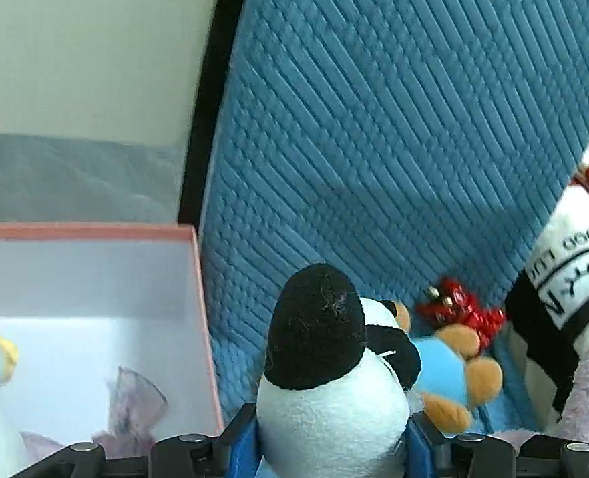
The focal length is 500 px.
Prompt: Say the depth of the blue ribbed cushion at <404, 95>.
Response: 41.1 centimetres

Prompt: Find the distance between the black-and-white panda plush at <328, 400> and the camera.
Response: 11.7 centimetres

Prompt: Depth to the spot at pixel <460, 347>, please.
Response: 50.7 centimetres

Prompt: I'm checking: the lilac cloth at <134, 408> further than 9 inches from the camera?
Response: yes

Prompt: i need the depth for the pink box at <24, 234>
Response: 40.3 centimetres

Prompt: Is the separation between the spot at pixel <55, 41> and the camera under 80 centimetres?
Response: yes

